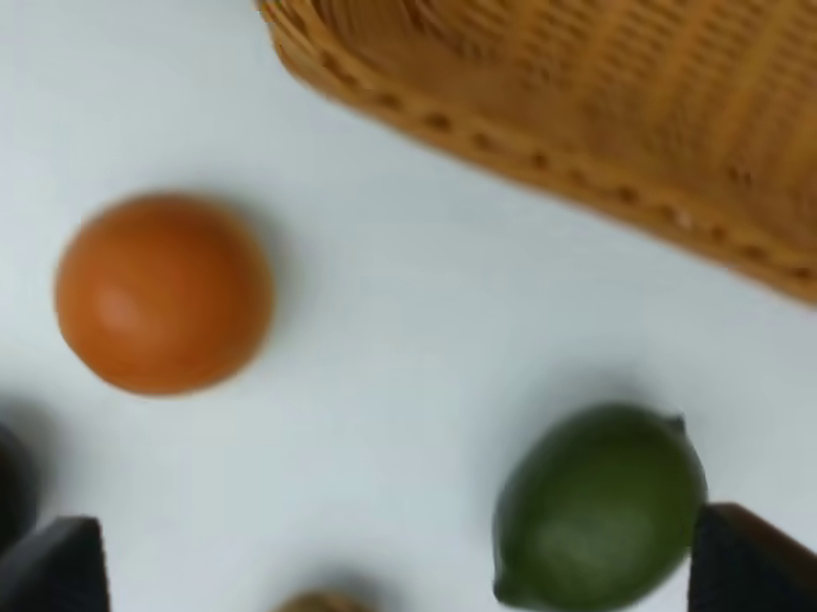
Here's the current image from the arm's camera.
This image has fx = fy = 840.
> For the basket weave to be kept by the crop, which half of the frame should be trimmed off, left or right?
Left.
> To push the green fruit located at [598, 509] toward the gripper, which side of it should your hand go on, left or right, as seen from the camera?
Right.
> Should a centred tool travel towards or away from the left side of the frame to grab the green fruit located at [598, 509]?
Away from.
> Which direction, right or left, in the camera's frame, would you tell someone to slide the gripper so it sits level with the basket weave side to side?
Right.
